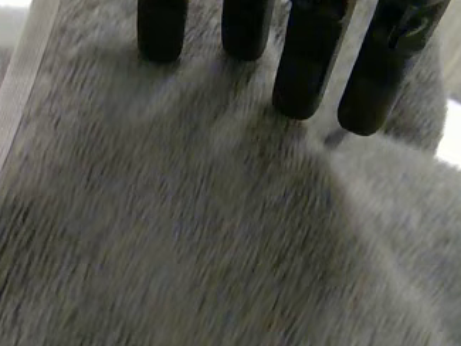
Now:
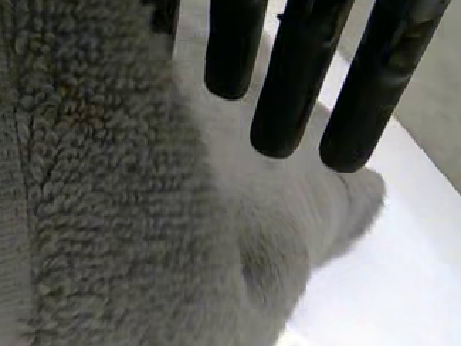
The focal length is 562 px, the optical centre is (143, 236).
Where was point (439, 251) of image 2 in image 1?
out of view
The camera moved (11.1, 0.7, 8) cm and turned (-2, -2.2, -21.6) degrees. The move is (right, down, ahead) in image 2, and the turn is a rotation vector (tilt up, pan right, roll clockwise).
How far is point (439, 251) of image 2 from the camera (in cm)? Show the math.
Same point in image 1: out of view, so can't triangulate
Estimated depth ≈ 44.4 cm
